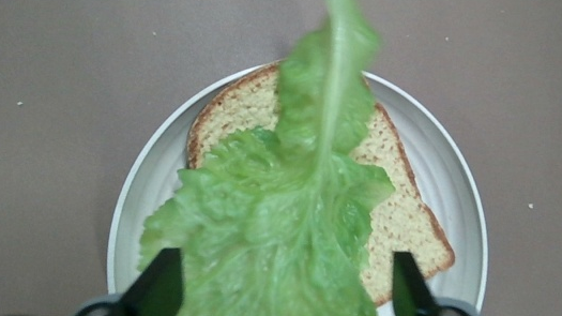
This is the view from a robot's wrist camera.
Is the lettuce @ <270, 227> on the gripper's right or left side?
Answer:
Left
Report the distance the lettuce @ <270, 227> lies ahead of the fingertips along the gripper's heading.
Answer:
24 mm
